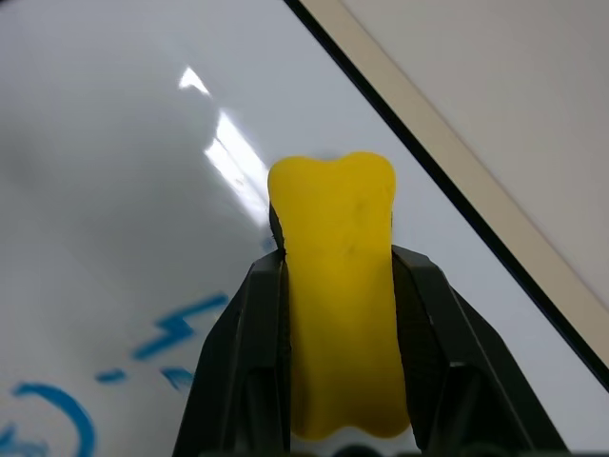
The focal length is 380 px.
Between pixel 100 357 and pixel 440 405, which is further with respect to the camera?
pixel 100 357

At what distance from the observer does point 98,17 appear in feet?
0.381

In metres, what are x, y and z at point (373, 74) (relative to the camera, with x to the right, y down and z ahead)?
(0.024, -0.050, 0.122)

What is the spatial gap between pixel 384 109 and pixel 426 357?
0.080 m

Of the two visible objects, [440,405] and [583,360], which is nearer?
[440,405]

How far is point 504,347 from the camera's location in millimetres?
66

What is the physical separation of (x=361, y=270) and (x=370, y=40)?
0.268ft

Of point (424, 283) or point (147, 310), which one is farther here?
point (147, 310)

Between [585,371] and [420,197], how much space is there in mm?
71

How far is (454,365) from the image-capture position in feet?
0.203

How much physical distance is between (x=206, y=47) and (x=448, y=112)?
8.0 cm

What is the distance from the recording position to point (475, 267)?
11.0cm

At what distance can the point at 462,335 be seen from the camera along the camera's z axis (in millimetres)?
66

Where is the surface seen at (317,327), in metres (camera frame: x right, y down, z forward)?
(0.004, 0.022, 0.084)

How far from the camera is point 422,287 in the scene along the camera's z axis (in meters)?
0.077

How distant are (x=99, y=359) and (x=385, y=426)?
7.8cm

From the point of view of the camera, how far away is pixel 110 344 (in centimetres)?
10.4

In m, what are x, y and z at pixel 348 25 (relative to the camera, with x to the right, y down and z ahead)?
(0.016, -0.067, 0.123)

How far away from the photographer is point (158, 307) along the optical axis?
4.20 inches

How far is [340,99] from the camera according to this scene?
115mm

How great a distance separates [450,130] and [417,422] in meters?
0.088
